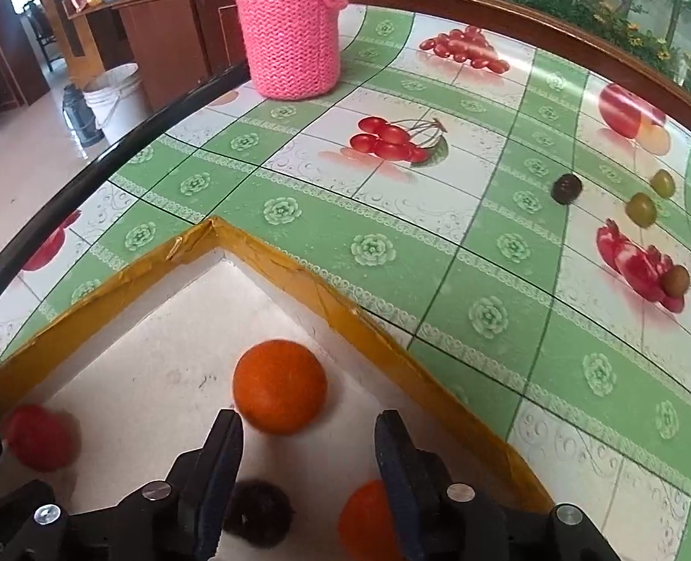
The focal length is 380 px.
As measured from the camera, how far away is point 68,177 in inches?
57.12

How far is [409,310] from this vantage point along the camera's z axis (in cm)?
17.5

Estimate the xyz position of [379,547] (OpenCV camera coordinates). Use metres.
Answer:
(0.013, 0.084, 0.099)

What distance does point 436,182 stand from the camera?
0.229 meters

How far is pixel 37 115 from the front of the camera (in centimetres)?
199.3

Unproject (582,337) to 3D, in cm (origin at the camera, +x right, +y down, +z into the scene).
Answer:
(12.5, 2.6, 16.9)

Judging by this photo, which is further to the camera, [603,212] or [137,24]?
[137,24]

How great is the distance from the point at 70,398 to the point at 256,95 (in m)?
0.277

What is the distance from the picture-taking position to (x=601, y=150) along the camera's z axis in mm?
279

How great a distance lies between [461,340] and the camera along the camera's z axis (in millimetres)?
167

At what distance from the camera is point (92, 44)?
4.165 feet

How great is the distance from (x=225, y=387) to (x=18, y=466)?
4.74 inches

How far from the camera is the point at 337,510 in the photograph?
0.401 ft

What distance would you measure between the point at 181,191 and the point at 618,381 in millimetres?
279

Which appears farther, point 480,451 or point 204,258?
point 204,258

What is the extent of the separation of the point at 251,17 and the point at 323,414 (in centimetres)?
27.5

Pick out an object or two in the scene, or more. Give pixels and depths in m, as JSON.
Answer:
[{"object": "orange", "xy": [281, 385], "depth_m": 0.123}, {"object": "dark fruit", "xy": [259, 515], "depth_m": 0.104}, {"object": "tray", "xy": [321, 293], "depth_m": 0.131}, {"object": "pink knit-covered jar", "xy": [290, 34], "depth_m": 0.238}, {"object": "red fruit", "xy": [37, 438], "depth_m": 0.108}]

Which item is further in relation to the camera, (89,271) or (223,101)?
(223,101)
